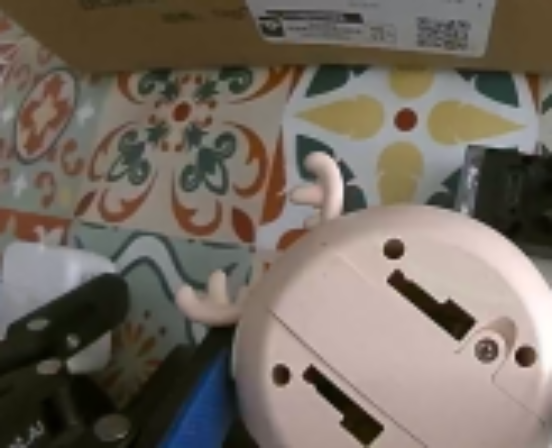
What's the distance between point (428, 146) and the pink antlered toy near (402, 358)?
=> Best guess: 94 millimetres.
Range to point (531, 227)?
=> Point (531, 227) sits about 123 millimetres away.
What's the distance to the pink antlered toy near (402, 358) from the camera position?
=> The depth is 90 millimetres.
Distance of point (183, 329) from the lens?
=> Maybe 181 millimetres.
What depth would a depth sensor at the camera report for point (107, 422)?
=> I'd say 82 millimetres.
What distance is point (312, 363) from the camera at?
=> Looks like 94 millimetres.
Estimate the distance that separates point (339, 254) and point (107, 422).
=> That's roughly 55 millimetres.
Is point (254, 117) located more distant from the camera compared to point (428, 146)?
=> yes
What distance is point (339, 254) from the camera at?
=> About 99 millimetres from the camera.
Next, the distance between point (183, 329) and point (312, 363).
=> Around 97 millimetres, point to point.
